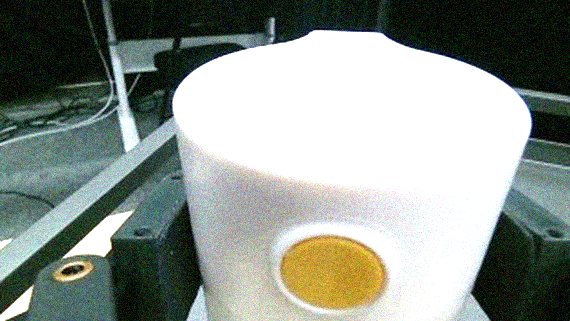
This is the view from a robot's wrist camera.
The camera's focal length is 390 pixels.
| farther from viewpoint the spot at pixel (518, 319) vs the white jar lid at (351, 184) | The spot at pixel (518, 319). |
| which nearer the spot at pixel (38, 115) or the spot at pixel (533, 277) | The spot at pixel (533, 277). |
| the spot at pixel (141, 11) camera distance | 218 cm. |
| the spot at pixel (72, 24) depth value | 209 cm. |
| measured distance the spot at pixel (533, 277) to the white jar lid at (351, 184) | 4 cm. |
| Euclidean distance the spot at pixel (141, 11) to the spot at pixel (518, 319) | 242 cm. |
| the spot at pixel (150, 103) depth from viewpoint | 244 cm. |
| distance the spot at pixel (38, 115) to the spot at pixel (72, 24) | 51 cm. |
